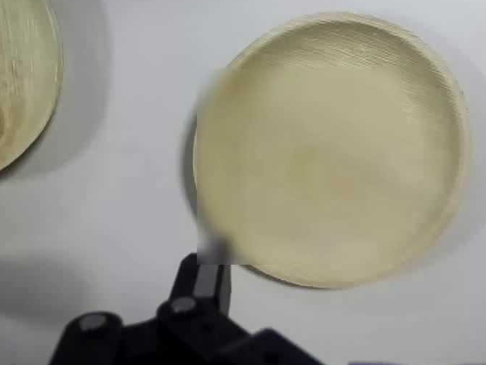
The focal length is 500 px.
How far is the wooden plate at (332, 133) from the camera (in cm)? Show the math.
Physical span ≈ 25.1 cm
Edges: (319, 287), (345, 14)
Span in pixels = √((345 - 319)² + (287 - 14)²) = 274 px
Depth = focal length × physical span / span in pixels = 500 × 25.1 / 274 = 45.8 cm
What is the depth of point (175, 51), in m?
0.445
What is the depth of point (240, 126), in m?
0.451
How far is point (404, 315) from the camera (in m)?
0.509
